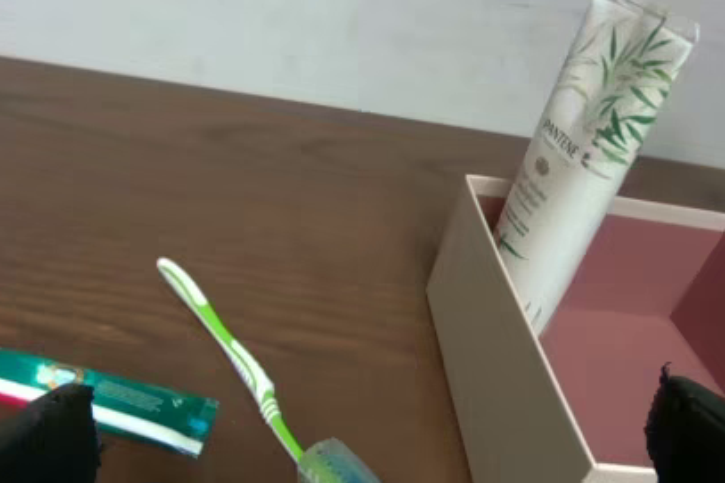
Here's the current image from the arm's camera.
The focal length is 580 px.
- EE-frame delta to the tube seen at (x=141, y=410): 9.8 cm to the left, 12.4 cm down, 12.1 cm forward
